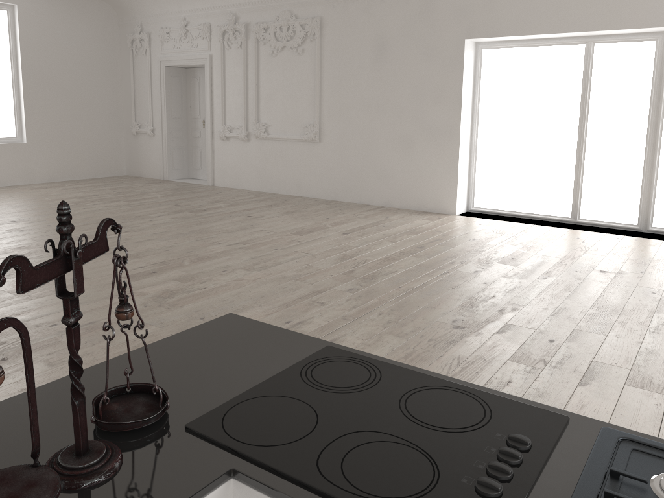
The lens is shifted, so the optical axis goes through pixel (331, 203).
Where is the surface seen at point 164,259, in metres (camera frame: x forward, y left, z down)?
(5.87, 1.72, 0.58)

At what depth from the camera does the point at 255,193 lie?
10.7 metres

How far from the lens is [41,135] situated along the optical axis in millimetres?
11570

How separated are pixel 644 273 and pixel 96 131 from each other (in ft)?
36.1

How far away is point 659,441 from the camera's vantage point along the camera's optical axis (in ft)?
3.73

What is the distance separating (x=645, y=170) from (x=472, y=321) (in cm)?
469

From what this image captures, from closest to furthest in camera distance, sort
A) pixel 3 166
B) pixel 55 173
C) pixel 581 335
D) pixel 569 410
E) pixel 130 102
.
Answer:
1. pixel 569 410
2. pixel 581 335
3. pixel 3 166
4. pixel 55 173
5. pixel 130 102

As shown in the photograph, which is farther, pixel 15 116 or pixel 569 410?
pixel 15 116

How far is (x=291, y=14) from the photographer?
1002 cm

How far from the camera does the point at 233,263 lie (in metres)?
5.76

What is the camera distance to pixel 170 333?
12.9 ft

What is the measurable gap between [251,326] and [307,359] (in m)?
0.30

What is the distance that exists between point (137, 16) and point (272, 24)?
386 cm

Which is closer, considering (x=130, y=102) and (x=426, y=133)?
(x=426, y=133)

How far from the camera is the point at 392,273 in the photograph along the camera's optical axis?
18.1 ft

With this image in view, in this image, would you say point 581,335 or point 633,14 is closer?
point 581,335

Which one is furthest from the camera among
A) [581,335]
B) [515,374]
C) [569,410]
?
[581,335]

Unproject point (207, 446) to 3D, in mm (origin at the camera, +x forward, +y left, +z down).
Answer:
(1095, 237, 465)

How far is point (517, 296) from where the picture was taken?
4.86 meters

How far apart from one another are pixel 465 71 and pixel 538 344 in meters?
5.44

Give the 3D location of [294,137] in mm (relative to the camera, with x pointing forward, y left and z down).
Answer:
(10262, 679, -1182)

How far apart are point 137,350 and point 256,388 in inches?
15.9

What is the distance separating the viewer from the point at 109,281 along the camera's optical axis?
16.7ft
